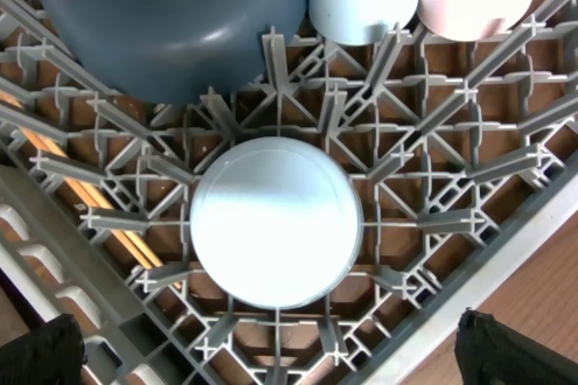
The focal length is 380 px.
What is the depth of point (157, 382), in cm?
24.7
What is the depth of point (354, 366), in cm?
28.8
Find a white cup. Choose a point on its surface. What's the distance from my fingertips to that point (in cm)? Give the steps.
Where the fingertips would meet: pixel (260, 347), depth ≈ 9.5 cm
White cup: pixel (354, 22), depth ≈ 24.8 cm
Ahead = object depth − fingertip depth = 24.8 − 9.5 = 15.3 cm
Right of the fingertips ≈ 6.1 cm
Down from the fingertips ≈ -15.7 cm
Total distance = √(ahead² + right² + down²) = √(15.3² + 6.1² + (-15.7)²) = 22.8 cm
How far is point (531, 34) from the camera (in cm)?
21.7
